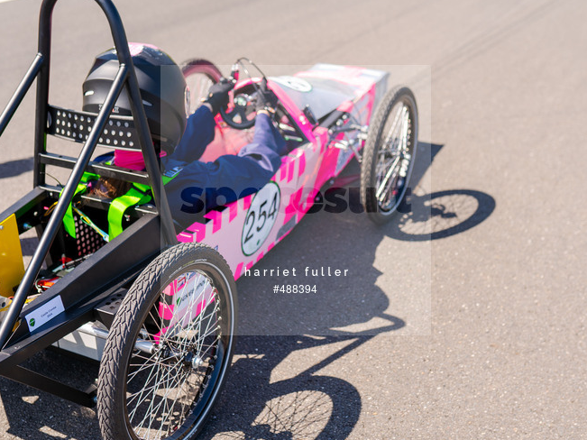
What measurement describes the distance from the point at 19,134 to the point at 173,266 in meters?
3.55

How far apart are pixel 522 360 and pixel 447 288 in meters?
0.64

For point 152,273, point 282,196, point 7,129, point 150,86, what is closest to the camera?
point 152,273

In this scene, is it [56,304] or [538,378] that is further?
[538,378]

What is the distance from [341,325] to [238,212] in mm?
835

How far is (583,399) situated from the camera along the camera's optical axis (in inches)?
117

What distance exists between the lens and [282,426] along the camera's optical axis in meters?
2.78

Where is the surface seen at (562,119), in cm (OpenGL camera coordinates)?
(247, 92, -595)

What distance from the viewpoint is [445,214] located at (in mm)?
4419

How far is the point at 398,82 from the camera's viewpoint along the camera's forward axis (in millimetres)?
6593

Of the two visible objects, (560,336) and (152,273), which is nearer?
(152,273)

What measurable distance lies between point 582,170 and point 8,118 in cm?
419

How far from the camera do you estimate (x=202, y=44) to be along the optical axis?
7.42 metres

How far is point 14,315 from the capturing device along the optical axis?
7.16 ft

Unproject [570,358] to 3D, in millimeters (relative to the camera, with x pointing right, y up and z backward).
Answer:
(1360, -679, -3223)

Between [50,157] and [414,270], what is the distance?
7.03ft

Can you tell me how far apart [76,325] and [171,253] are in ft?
1.45

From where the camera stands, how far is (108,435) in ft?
7.25

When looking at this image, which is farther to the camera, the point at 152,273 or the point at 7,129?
the point at 7,129

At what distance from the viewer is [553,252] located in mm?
4061

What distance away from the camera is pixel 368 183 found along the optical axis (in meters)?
3.78

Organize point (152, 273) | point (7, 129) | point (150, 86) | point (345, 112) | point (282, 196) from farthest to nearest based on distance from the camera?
point (7, 129)
point (345, 112)
point (282, 196)
point (150, 86)
point (152, 273)

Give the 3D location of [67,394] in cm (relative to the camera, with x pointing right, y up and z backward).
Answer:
(-83, -64, -241)
